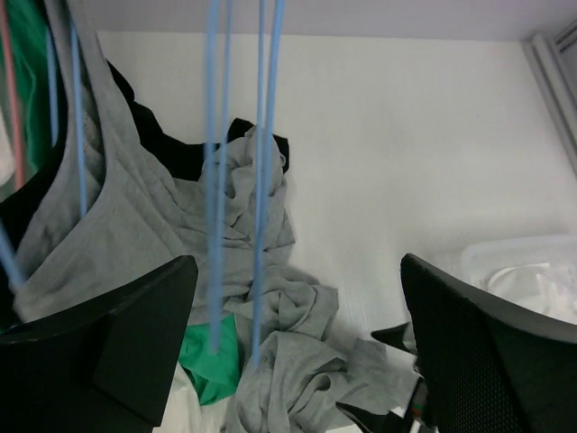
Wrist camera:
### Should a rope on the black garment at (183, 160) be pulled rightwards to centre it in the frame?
yes

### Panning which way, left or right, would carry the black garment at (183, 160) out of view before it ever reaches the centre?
right

